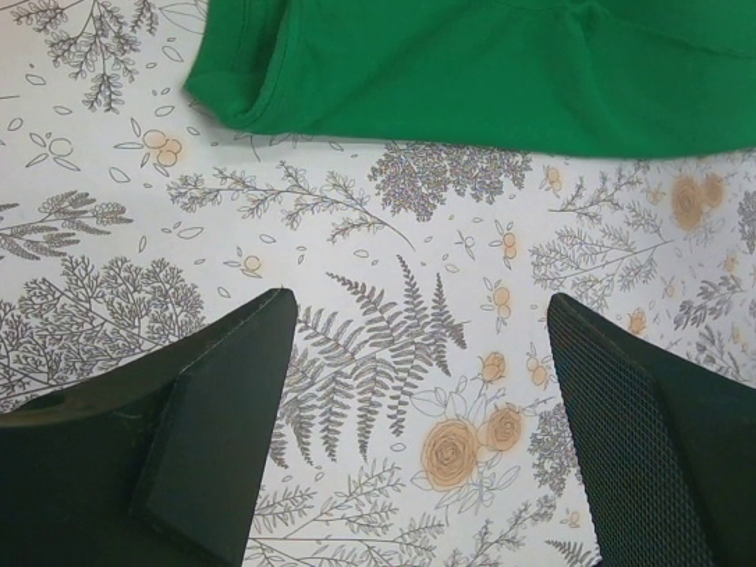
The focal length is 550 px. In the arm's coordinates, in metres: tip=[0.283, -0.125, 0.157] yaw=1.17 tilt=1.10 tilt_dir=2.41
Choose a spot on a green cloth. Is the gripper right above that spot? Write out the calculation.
Green cloth: at (437, 20)
Where the gripper would land: (264, 303)
Gap right in the picture: about 0.084 m
Gap up in the picture: about 0.161 m
Picture right, in the arm's axes = (cos(yaw), sin(yaw)) = (cos(1.17), sin(1.17)) = (0.390, 0.921)
Picture up, in the arm's axes = (-sin(yaw), cos(yaw)) = (-0.921, 0.390)
Move = gap right * picture right + gap up * picture up = 0.084 * (0.390, 0.921) + 0.161 * (-0.921, 0.390) = (-0.116, 0.140) m
Target = tip + move = (0.283, -0.125) + (-0.116, 0.140) = (0.167, 0.015) m
Distance to move = sqrt((-0.116)^2 + 0.140^2) = 0.182 m
Lined up (within 0.02 m)? 0.182 >= 0.02, so no
